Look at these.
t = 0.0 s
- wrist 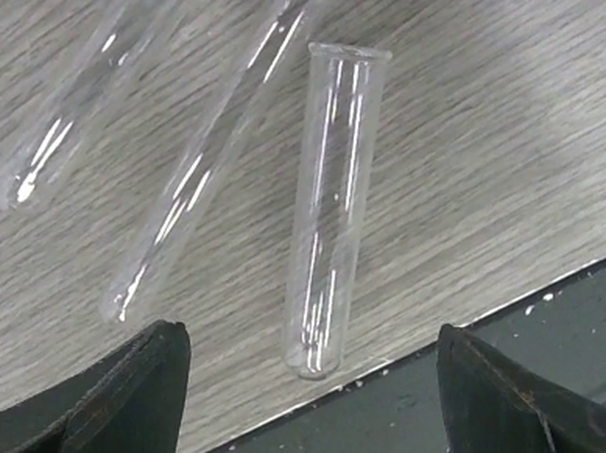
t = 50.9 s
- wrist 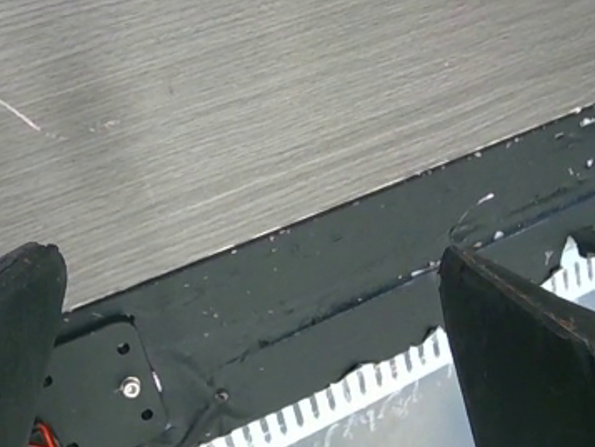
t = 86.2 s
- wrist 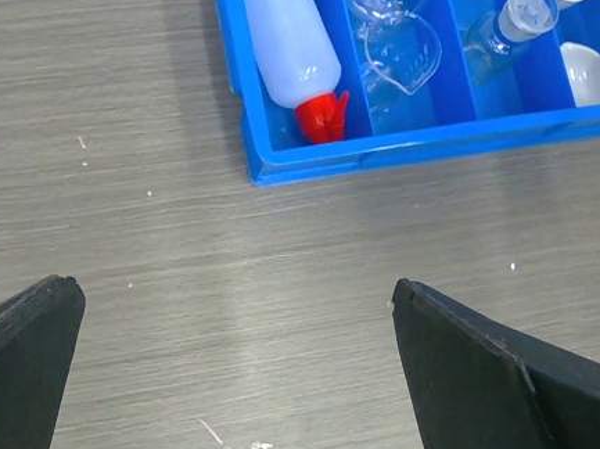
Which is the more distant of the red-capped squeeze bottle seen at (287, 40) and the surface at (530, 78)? The surface at (530, 78).
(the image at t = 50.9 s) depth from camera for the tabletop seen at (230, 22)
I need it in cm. 32.8 cm.
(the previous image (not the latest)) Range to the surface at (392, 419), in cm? 42.6 cm.
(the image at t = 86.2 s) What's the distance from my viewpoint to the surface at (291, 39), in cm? 40.4 cm.
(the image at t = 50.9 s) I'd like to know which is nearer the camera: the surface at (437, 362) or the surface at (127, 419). The surface at (127, 419).
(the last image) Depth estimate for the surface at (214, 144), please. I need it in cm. 43.5 cm.
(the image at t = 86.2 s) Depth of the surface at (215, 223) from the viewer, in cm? 42.5 cm.
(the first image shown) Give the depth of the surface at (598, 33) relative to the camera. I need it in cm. 16.7 cm.
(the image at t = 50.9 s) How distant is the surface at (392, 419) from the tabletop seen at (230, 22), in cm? 26.3 cm.
